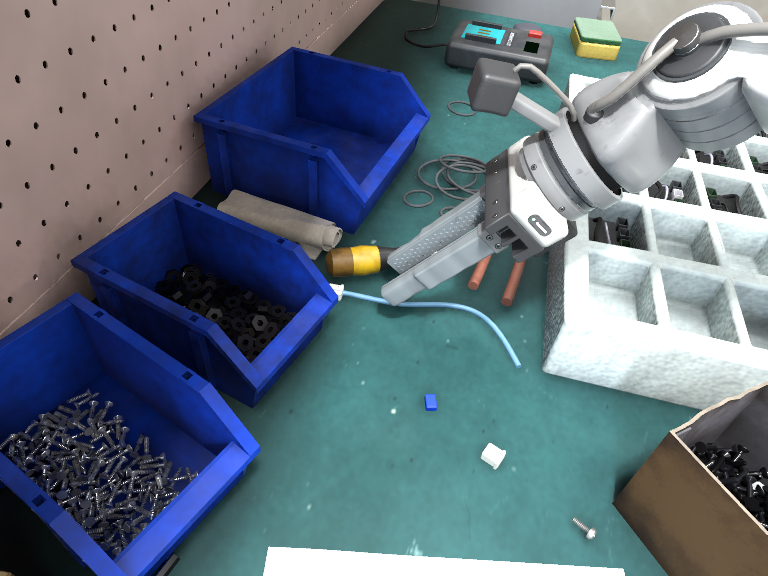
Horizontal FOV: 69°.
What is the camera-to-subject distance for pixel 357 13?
3.000ft

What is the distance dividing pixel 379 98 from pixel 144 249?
329 millimetres

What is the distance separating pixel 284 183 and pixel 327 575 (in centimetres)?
34.6

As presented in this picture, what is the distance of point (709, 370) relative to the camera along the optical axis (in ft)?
1.30

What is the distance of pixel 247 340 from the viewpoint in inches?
16.80

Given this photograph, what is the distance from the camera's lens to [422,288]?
427 millimetres

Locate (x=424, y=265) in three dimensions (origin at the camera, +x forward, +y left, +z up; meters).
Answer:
(0.415, -0.030, 0.017)

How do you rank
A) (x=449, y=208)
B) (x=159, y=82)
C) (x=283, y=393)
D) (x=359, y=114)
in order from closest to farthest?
(x=283, y=393), (x=159, y=82), (x=449, y=208), (x=359, y=114)

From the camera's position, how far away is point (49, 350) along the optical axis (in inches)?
14.15

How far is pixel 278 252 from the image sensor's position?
0.42 m

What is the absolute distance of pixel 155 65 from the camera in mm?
462

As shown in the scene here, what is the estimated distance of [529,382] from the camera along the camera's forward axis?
433 mm

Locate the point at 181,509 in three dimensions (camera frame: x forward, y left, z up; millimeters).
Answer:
(304, 110, -120)

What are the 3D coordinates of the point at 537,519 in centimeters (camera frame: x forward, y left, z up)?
(35.6, -9.7, -14.7)

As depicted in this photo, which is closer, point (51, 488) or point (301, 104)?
point (51, 488)

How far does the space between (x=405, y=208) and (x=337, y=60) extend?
193 mm

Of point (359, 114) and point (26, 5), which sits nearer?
point (26, 5)

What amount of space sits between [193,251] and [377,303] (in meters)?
0.16

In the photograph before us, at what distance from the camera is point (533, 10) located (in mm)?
1156

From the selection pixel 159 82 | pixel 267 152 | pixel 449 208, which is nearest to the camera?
pixel 159 82

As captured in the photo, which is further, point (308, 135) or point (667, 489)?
point (308, 135)

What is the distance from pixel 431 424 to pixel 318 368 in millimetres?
95

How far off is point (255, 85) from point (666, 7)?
1681mm
